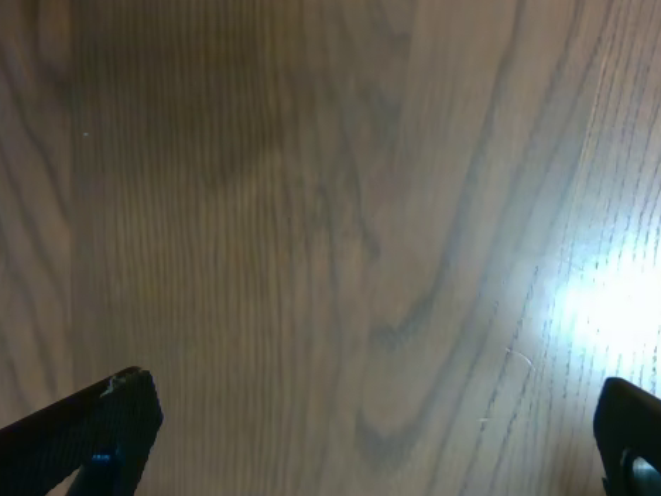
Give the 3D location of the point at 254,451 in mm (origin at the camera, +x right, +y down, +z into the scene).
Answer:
(-47, 127, 292)

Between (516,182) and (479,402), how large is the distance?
0.13m

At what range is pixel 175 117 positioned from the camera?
253mm

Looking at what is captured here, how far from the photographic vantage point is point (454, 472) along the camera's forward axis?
27.7 cm

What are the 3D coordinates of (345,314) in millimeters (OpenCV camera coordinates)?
(9, 38, 264)

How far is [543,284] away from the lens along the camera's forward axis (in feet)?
0.80

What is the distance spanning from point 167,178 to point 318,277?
0.327 feet

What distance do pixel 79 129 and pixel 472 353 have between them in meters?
0.25

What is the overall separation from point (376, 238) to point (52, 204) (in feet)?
0.61

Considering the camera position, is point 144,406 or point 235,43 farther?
point 235,43

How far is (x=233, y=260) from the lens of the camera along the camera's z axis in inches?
10.47

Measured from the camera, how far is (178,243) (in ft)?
0.88

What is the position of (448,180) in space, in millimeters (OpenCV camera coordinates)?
(63, -36, 239)

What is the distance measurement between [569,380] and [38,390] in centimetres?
32.5

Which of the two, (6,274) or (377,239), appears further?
(6,274)

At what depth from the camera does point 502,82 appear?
0.738ft

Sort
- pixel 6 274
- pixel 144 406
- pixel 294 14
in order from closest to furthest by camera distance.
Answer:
pixel 144 406
pixel 294 14
pixel 6 274

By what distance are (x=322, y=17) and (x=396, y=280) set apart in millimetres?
143

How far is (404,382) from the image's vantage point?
0.27 metres

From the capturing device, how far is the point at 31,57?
25.6 cm

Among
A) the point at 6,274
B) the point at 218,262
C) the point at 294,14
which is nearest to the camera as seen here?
the point at 294,14

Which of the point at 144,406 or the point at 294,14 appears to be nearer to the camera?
the point at 144,406

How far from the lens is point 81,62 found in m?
0.25
